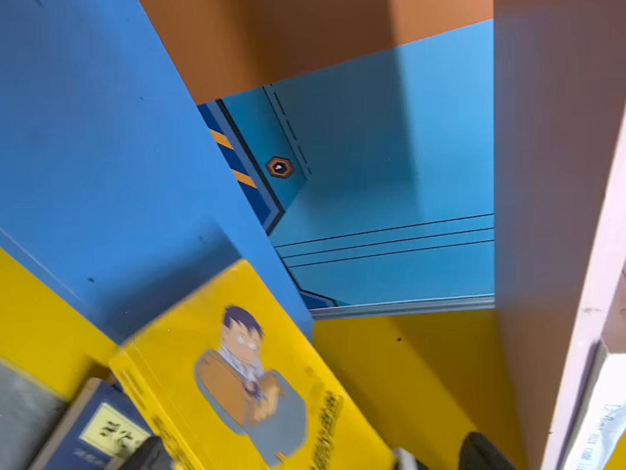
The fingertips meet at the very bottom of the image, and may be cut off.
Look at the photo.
> Right or left: which way to slide the gripper toward the yellow book seen at [262, 427]?
Left.
> How far does the TCP still need to travel forward to reach the level of the yellow book seen at [262, 427]?
12.0 centimetres.
